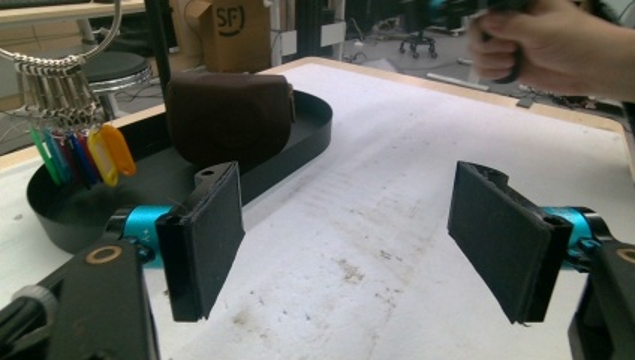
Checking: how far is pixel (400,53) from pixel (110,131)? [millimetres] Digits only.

3384

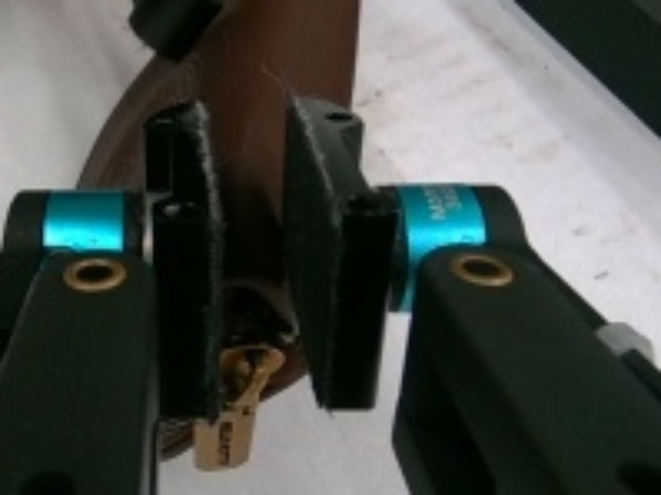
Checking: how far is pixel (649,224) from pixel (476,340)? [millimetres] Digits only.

181

